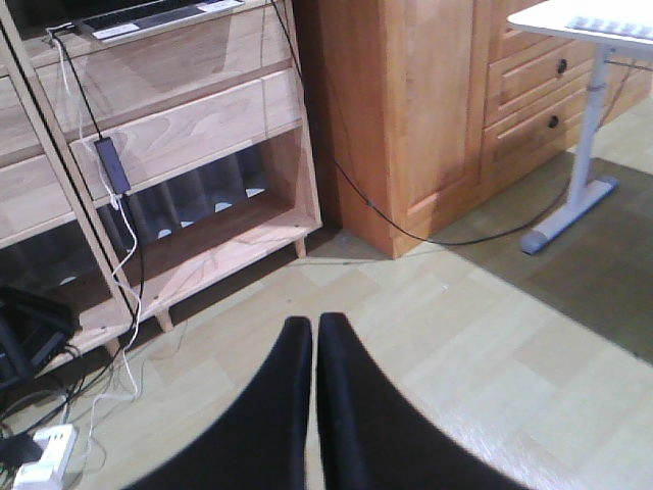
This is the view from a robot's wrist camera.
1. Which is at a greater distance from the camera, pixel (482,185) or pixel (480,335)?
Pixel (482,185).
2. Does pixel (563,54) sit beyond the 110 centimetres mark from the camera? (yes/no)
Yes.
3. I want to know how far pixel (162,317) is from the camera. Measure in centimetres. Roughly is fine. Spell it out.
One hundred thirty-nine centimetres.
